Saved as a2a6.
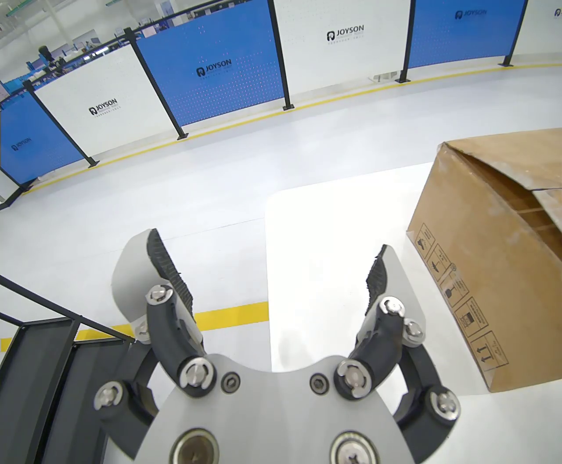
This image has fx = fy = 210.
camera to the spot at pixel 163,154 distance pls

8 ft

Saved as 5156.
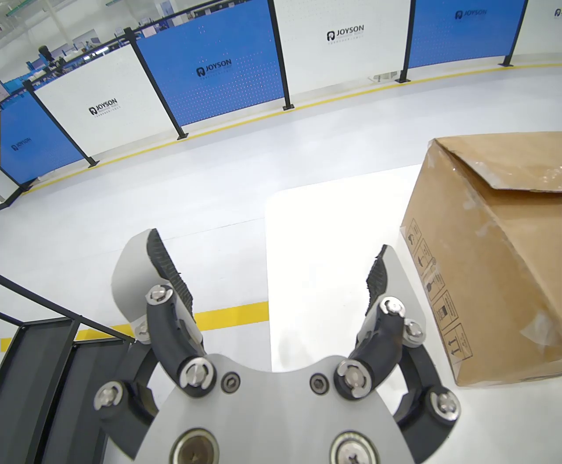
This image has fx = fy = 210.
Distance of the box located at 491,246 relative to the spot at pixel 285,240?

1 ft

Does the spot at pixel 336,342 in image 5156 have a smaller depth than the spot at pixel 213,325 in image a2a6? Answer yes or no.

yes

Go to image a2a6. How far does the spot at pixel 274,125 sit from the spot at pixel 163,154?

4 ft

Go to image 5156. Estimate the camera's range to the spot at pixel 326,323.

1 ft

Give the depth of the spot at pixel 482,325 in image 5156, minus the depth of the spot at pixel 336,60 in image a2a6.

-7 ft

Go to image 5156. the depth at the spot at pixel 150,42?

7 ft

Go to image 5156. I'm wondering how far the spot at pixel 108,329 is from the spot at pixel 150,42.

9 ft

